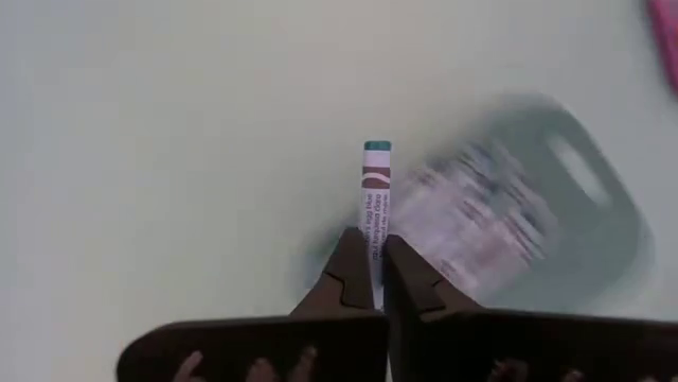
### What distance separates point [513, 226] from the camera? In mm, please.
Approximately 194 mm.

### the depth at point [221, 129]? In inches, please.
Approximately 7.8 in.

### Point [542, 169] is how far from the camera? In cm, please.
Approximately 19.4 cm.

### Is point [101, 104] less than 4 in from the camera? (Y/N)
N.

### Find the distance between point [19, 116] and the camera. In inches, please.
Approximately 7.9 in.

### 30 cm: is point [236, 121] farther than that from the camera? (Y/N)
N.

